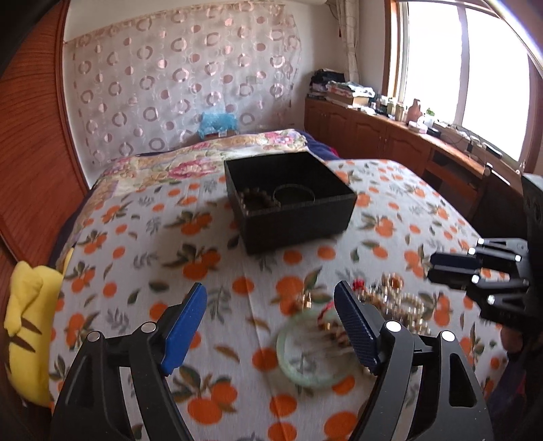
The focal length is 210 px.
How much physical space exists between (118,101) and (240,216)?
2.075 metres

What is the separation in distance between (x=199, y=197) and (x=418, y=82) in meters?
2.089

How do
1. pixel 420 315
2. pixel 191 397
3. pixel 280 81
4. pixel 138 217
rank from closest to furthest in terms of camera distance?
pixel 191 397, pixel 420 315, pixel 138 217, pixel 280 81

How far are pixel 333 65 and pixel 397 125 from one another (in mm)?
1272

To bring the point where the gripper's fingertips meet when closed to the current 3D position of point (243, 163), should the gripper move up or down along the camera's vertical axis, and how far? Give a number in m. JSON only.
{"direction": "up", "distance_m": 0.127}

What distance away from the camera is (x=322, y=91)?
1733 mm

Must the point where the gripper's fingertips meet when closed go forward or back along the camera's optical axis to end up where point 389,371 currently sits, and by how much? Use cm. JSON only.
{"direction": "back", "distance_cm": 8.5}

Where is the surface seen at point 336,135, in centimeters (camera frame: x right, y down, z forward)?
(61.1, -89.7, 174.5)

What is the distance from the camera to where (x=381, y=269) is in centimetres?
20.9

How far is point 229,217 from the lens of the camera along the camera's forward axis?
269 millimetres

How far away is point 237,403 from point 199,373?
1.51 inches

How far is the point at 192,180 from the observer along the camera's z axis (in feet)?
1.106

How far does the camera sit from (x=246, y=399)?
0.118 metres

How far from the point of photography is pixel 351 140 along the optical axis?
1589 mm

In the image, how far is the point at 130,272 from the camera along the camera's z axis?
0.197 meters

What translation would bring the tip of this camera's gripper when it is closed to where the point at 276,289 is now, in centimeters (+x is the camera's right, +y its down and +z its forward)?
(0.5, 2.1, 6.3)

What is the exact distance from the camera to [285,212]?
0.634ft

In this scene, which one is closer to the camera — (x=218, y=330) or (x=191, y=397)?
(x=191, y=397)

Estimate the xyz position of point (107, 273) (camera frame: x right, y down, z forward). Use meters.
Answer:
(-0.198, 0.052, 0.192)

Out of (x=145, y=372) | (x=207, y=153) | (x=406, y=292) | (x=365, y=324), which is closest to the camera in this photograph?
(x=145, y=372)

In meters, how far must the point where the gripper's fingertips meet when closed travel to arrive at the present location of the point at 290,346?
0.067

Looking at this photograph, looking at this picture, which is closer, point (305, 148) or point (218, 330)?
point (218, 330)

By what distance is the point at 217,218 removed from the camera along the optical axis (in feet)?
0.871

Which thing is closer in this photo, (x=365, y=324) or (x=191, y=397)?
(x=365, y=324)

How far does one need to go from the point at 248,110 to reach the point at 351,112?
1002 mm

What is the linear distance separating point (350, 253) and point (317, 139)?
2.101 m

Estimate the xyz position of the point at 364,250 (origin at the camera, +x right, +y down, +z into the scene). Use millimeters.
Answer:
(111, 23, 231)
